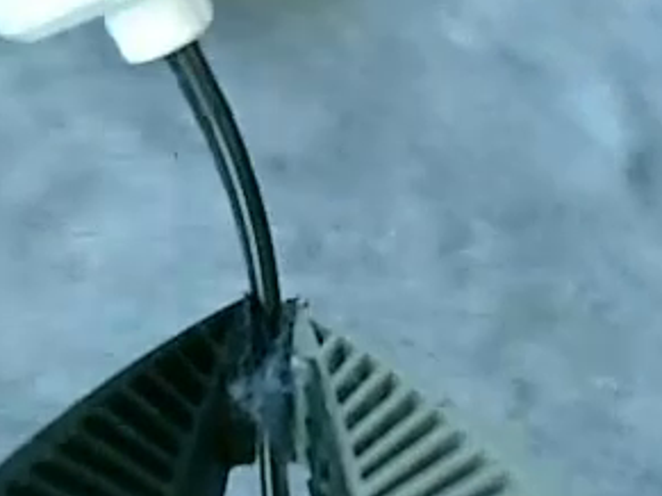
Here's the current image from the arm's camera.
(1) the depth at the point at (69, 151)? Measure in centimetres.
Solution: Approximately 13.7 cm.
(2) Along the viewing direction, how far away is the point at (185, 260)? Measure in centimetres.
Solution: Approximately 14.5 cm.
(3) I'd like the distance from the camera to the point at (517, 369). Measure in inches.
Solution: Approximately 6.0 in.
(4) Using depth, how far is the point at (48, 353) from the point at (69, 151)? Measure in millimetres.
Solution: Approximately 33 mm.
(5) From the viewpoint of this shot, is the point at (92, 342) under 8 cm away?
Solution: No.
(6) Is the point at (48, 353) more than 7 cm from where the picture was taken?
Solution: Yes.
